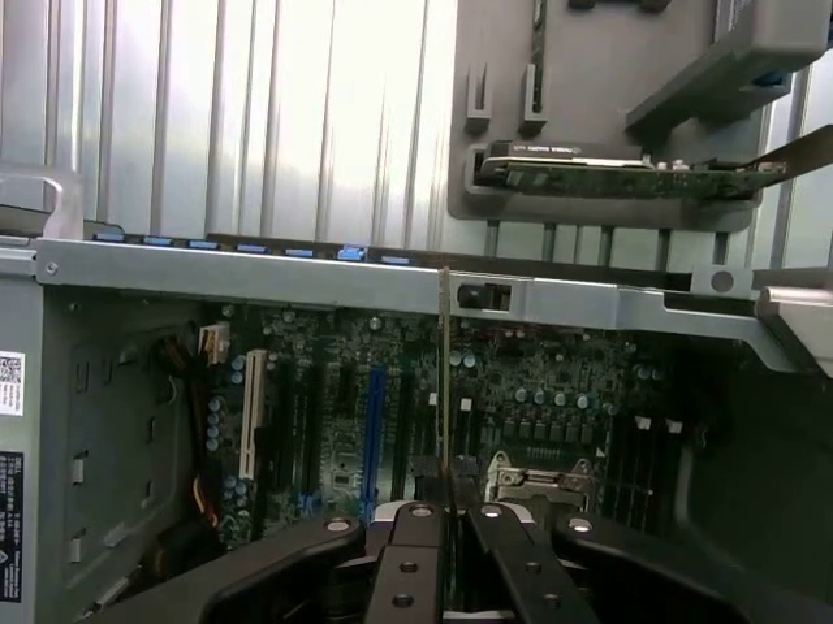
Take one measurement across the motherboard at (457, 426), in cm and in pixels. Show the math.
Actual span ≈ 31.0 cm
Edge pixels: (207, 426), (674, 426)
Span in pixels = 674 - 207 = 467 px
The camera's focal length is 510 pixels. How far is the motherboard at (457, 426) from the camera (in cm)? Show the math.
Depth = focal length · actual span / span in pixels = 510 · 31.0 / 467 = 33.9 cm
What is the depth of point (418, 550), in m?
0.09
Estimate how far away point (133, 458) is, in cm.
27.9
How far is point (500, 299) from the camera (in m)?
0.19
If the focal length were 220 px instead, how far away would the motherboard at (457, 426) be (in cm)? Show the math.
Depth = focal length · actual span / span in pixels = 220 · 31.0 / 467 = 14.6 cm
